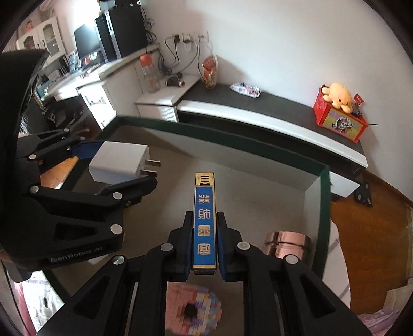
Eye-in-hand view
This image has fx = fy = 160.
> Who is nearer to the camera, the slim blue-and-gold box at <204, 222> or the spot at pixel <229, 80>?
slim blue-and-gold box at <204, 222>
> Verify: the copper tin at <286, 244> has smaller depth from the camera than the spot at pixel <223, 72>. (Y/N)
Y
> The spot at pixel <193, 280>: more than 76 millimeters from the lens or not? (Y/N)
Y
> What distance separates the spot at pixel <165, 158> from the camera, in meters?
0.21
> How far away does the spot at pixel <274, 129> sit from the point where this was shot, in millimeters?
691
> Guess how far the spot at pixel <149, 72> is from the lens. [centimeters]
76
